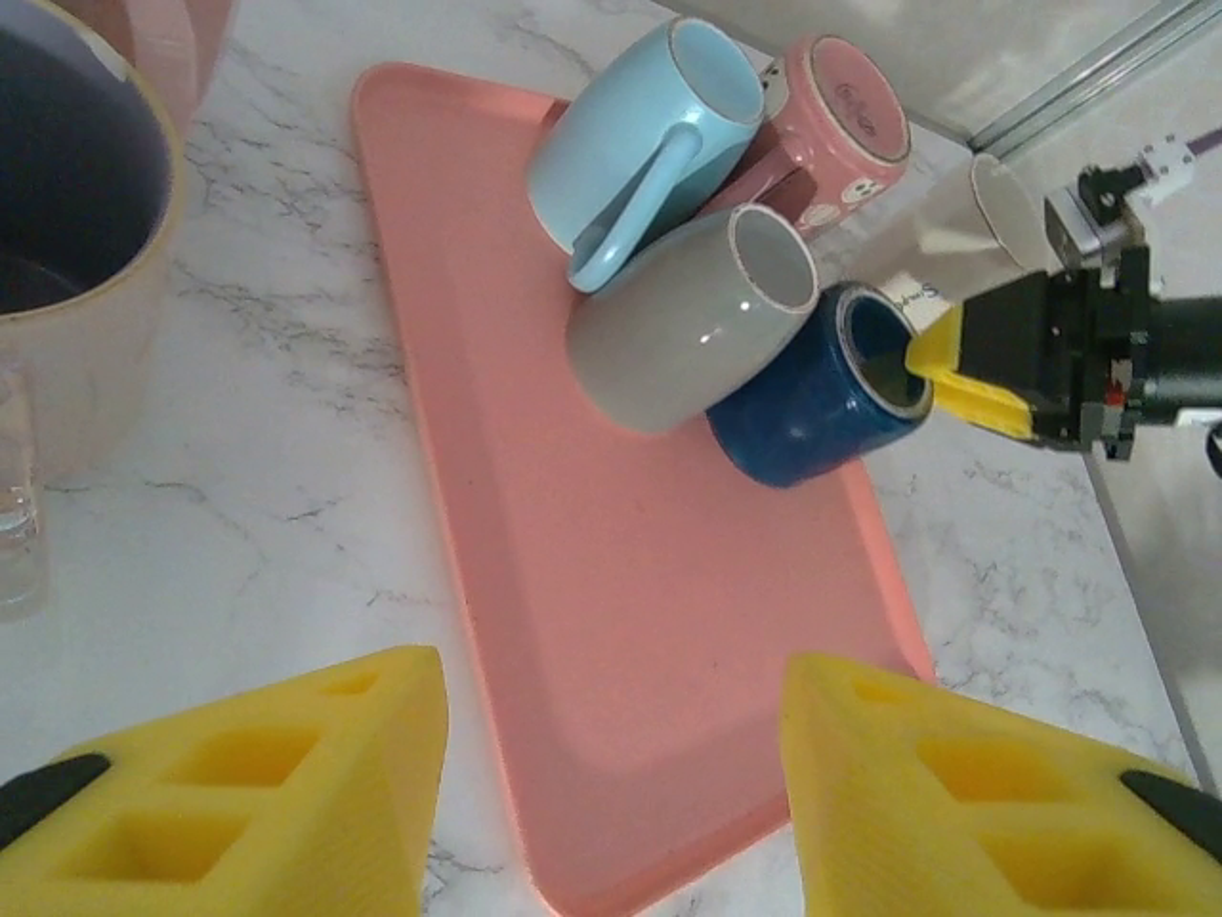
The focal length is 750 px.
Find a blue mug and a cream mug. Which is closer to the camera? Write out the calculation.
Blue mug: pixel (837, 396), depth: about 34.8 cm
Cream mug: pixel (90, 163), depth: about 19.1 cm
Compare the depths: 19.1 < 34.8
Closer to the camera: cream mug
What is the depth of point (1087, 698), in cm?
53.1
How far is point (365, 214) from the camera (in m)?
0.328
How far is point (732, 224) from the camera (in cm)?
29.8
